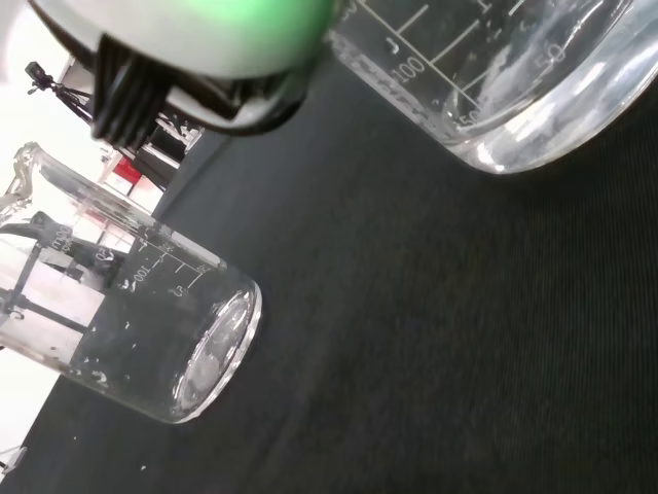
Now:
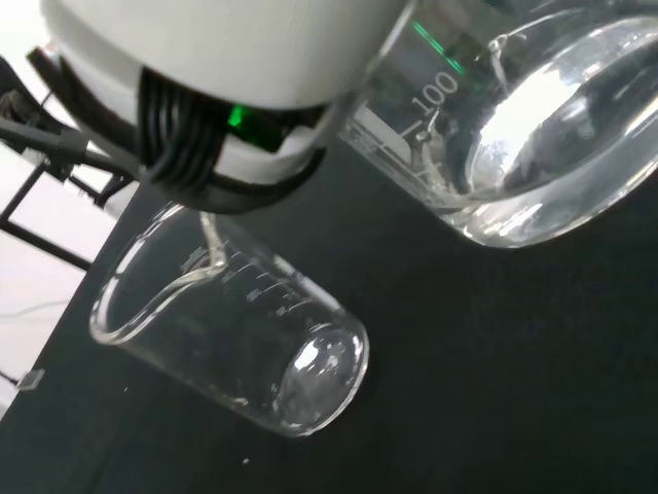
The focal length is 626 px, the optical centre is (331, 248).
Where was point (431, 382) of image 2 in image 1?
[307, 312]
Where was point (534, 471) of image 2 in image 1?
[386, 360]
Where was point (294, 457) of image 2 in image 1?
[184, 443]
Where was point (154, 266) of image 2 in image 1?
hidden
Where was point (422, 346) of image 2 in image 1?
[305, 281]
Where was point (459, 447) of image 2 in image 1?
[322, 366]
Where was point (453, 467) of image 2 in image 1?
[314, 390]
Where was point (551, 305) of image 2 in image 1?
[418, 184]
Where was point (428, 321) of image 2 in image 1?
[313, 255]
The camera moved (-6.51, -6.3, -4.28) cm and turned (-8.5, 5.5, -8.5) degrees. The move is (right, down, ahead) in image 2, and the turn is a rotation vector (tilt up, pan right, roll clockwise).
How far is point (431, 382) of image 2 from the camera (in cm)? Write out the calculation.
In image 1: (307, 312)
Lens distortion: small
Without the rotation = (307, 312) rotated by (8.5, -5.5, 8.5) degrees = (244, 211)
Shift in x = 244 − 431 = -187 px
Pixels from centre = 244 − 331 = -87 px
Depth = (focal length × move right − pixels from centre × move ahead) ÷ shift = (626 × (-6.51) − (-87) × (-4.28)) ÷ (-187) = (-4075.26 − 372.36) ÷ (-187) = -4447.62 ÷ (-187) = 23.8 cm
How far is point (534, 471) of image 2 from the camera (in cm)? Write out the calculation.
In image 1: (386, 360)
Lens distortion: small
Without the rotation = (386, 360) rotated by (8.5, -5.5, 8.5) degrees = (315, 268)
Shift in x = 315 − 534 = -219 px
Pixels from centre = 315 − 331 = -16 px
Depth = (focal length × move right − pixels from centre × move ahead) ÷ shift = (626 × (-6.51) − (-16) × (-4.28)) ÷ (-219) = (-4075.26 − 68.48) ÷ (-219) = -4143.74 ÷ (-219) = 18.9 cm
